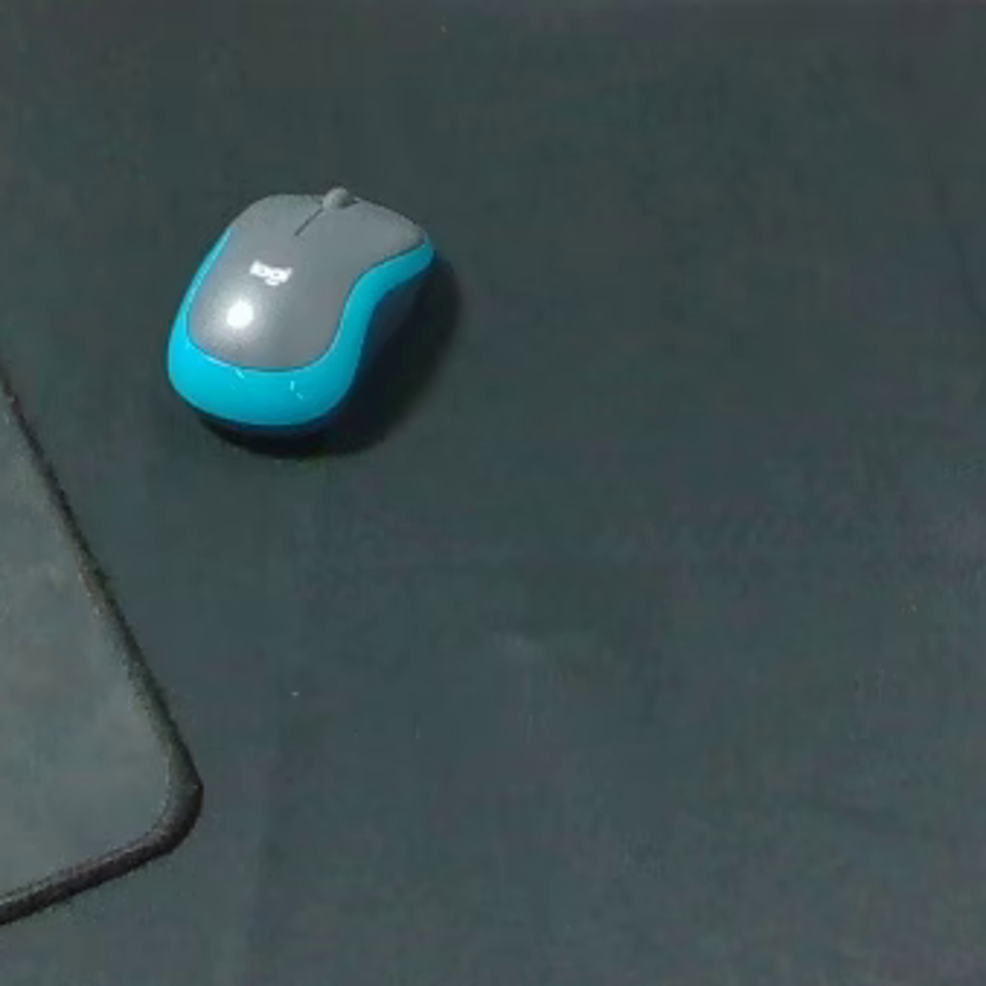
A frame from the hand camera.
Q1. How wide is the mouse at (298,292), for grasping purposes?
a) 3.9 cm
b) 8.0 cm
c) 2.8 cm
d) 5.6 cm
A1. d

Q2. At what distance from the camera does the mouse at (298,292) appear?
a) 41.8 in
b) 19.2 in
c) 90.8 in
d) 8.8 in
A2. b

